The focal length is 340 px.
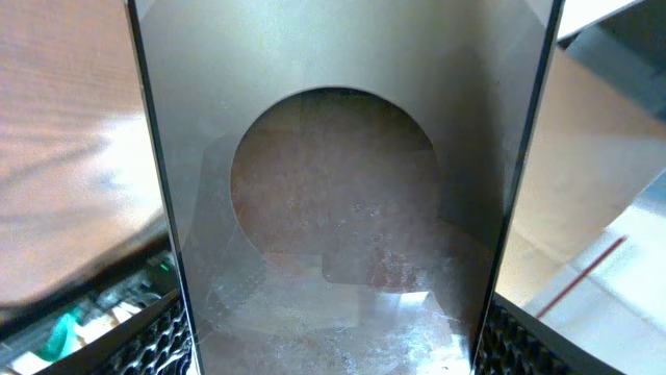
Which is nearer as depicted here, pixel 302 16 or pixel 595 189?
pixel 302 16

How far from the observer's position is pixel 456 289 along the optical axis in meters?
0.085

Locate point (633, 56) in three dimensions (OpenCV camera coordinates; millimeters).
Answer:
(705, -311, 794)

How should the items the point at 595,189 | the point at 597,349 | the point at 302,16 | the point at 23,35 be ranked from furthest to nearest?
the point at 597,349
the point at 595,189
the point at 23,35
the point at 302,16

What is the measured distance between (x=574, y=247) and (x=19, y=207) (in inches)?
41.72

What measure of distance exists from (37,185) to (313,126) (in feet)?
0.854

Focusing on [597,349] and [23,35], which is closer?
[23,35]

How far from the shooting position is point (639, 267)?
8.257 feet

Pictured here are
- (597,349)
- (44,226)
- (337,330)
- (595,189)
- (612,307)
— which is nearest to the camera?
(337,330)

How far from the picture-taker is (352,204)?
7.7cm

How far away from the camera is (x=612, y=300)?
2.594 meters

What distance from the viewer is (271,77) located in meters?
0.067

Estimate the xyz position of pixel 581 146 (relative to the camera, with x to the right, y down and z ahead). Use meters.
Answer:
(0.608, -0.103, 0.831)

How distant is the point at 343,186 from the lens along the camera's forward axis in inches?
2.98

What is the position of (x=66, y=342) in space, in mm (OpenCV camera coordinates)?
(-318, 182, 394)

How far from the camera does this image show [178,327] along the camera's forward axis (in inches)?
3.47

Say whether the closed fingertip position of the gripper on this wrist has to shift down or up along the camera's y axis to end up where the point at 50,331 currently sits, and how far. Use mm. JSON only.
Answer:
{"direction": "down", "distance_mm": 129}

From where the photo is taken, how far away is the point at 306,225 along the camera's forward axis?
7.9 cm

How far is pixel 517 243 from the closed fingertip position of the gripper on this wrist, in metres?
0.940

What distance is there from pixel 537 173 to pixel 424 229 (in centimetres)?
92.4

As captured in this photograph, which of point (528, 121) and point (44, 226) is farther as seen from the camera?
point (44, 226)

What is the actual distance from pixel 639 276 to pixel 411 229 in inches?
134.16

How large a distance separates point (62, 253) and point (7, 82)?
20.7 cm

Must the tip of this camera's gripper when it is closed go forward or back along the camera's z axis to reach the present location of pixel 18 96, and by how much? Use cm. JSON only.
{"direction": "forward", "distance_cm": 8.4}

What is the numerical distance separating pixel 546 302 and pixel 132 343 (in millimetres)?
3296

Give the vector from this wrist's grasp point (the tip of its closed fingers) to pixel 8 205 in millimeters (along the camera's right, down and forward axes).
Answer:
(-217, -22, 128)

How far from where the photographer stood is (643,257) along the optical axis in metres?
2.501
